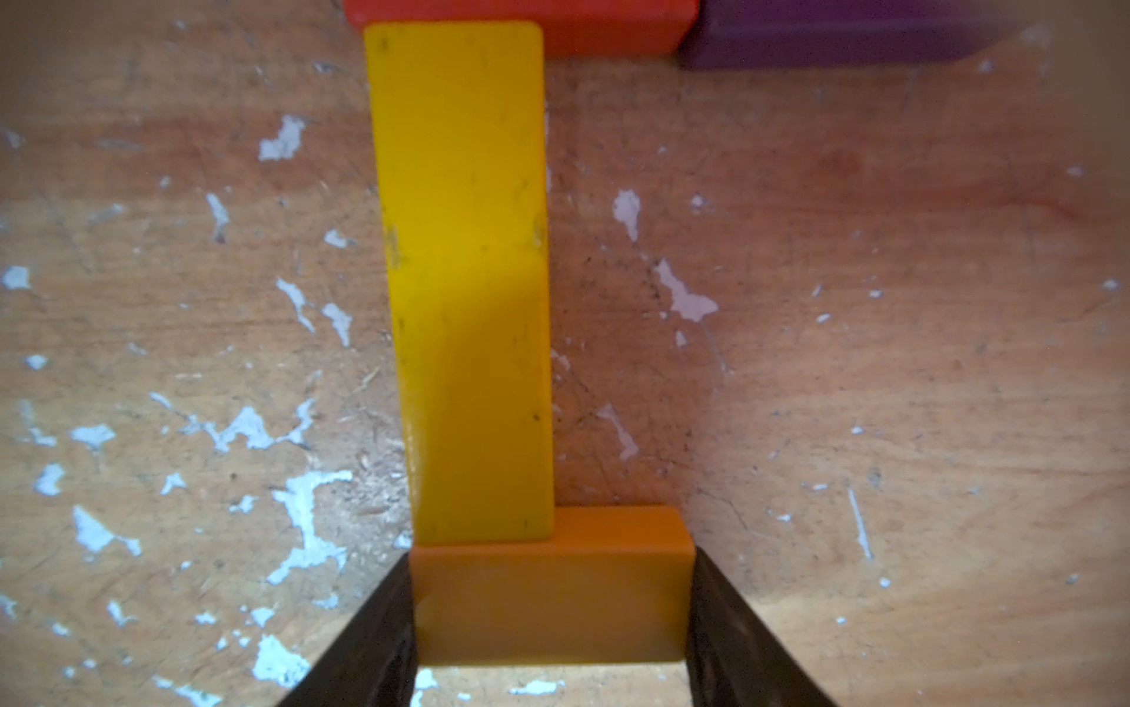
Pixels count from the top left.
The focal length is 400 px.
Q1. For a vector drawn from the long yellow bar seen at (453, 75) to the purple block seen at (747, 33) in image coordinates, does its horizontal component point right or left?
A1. right

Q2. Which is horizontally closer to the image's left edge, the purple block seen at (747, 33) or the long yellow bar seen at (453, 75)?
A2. the long yellow bar

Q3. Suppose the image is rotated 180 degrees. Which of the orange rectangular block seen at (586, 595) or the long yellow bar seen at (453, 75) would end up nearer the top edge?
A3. the orange rectangular block

